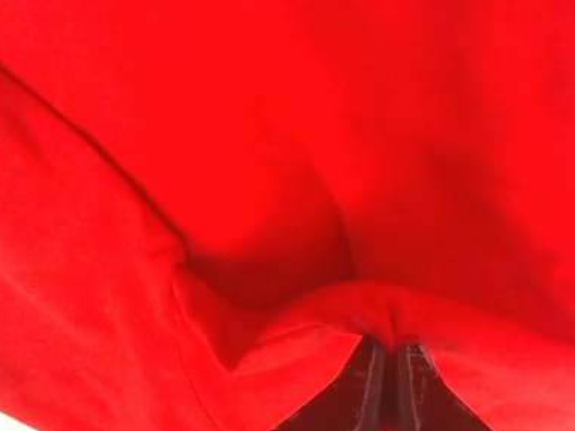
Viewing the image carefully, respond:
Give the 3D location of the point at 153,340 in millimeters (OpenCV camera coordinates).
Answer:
(-42, 40, 189)

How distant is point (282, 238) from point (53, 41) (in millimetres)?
77

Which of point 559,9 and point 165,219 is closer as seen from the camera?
point 559,9

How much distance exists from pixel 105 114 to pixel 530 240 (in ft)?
0.41

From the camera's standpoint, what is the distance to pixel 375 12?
14.4 centimetres

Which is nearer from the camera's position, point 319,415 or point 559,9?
point 319,415

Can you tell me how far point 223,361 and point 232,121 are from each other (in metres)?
0.07

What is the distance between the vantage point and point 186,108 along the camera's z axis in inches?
6.37

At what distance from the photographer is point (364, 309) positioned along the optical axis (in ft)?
0.52

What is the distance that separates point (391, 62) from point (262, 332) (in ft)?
0.28

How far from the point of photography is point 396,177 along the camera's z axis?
16.5 centimetres

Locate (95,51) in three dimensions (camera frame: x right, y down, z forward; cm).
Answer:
(-4.7, -4.0, 15.7)

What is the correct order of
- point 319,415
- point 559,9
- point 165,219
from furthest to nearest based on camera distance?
point 165,219, point 559,9, point 319,415

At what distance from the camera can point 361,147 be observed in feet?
0.53

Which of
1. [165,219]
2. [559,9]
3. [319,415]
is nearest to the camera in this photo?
[319,415]

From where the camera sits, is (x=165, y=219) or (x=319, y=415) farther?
(x=165, y=219)

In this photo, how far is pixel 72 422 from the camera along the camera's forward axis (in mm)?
212

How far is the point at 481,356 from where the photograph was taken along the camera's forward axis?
0.16 metres

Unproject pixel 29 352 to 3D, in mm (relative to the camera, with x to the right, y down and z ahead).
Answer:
(-88, 47, 208)

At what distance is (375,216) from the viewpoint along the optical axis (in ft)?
0.56

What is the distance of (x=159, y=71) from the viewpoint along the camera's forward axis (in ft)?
0.52

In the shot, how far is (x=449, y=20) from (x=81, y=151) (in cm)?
10.5

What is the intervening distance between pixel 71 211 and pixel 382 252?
0.296 feet
